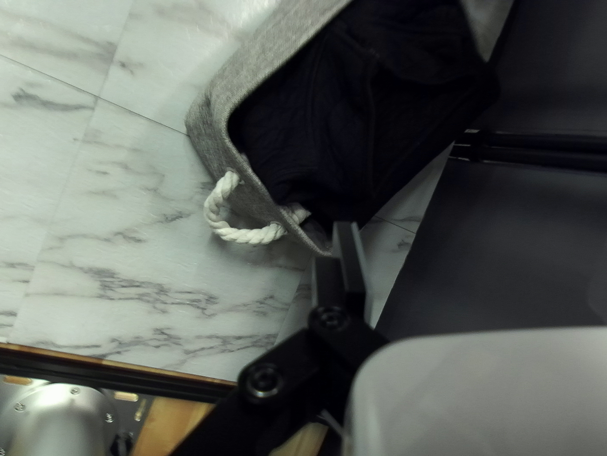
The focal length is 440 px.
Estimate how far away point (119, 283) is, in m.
0.503
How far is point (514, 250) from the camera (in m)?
0.570
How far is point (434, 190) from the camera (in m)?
0.701
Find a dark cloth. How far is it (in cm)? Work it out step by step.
Position in the image: (367, 103)
Edges: (310, 41), (425, 165)
Size in pixels = sqrt((425 - 310)**2 + (165 - 41)**2) = 169 px
True size ~ 17.1 cm
Distance = focal length * true size / size in pixels = 440 * 17.1 / 169 = 44.5 cm
